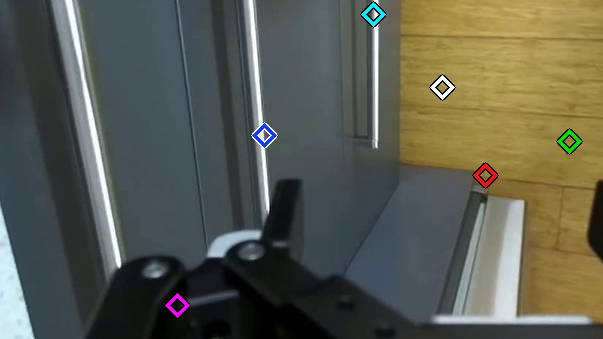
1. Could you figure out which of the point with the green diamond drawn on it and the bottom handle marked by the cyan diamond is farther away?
the point with the green diamond drawn on it
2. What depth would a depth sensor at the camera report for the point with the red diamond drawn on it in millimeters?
1063 mm
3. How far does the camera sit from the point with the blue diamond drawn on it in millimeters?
406 mm
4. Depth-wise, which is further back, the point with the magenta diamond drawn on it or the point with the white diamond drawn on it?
the point with the white diamond drawn on it
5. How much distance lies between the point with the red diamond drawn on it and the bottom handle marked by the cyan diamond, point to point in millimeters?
546 mm
